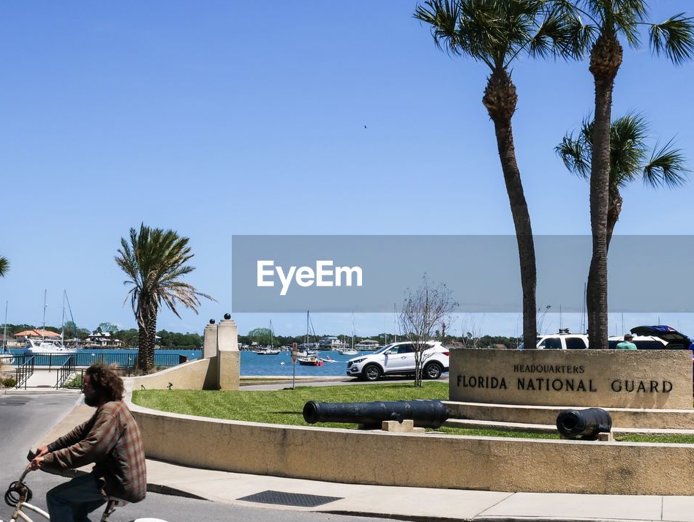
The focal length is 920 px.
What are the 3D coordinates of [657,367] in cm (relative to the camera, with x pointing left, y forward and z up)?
(-540, 1578, -186)

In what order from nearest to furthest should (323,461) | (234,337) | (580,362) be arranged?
(323,461)
(580,362)
(234,337)

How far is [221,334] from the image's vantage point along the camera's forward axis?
1245 inches

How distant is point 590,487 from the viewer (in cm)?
1175

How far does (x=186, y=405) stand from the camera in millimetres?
22650

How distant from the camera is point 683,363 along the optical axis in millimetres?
15898

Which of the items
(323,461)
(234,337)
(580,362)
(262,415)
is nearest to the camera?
(323,461)

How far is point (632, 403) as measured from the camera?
1574cm

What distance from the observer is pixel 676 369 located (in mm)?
15854

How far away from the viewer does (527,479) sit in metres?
12.0

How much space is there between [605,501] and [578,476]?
0.65m

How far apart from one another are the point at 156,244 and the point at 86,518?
153ft

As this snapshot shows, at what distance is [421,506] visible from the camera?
1120 cm

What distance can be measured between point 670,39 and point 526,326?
662 centimetres

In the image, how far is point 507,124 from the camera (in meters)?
19.9

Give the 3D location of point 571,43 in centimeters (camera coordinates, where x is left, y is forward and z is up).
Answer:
(-513, 2090, 496)

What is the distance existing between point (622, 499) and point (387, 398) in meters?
13.5

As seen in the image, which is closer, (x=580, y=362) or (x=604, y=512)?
(x=604, y=512)

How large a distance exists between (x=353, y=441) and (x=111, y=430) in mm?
6924

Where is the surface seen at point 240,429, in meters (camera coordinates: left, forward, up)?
(1.64, 14.16, -2.59)

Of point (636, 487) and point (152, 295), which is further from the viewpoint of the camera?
point (152, 295)

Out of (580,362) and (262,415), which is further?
(262,415)

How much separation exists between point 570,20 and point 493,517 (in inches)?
517
